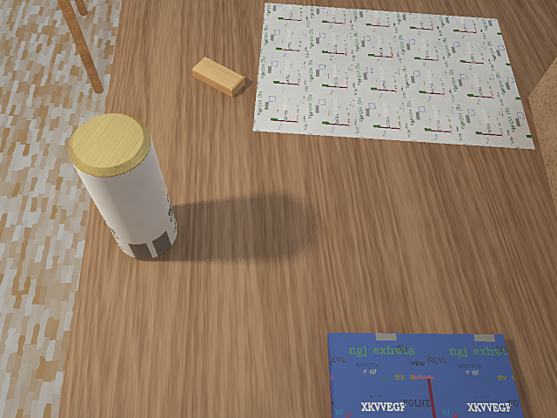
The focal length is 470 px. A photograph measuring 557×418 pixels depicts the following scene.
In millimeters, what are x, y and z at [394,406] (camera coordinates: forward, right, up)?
(346, 86, -146)

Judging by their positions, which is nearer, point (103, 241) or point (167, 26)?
point (103, 241)

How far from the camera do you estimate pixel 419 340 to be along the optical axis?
0.372 meters

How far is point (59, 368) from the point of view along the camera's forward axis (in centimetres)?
102.2

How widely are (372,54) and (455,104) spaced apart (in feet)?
0.374

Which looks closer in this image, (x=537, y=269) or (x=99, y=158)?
(x=99, y=158)

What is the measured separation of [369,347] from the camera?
0.367 metres

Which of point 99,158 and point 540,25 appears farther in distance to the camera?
point 540,25

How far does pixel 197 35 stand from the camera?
21.97 inches

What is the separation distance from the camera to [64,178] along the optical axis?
50.06 inches

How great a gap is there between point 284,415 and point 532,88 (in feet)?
1.481

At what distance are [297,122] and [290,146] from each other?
0.110 feet

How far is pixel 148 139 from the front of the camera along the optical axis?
310 millimetres

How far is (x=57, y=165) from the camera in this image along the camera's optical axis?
129.2 centimetres

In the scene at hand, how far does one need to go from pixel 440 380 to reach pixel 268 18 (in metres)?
0.449

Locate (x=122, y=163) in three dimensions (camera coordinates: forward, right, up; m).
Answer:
(0.297, -0.099, 0.029)

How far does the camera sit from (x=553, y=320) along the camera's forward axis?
397 mm
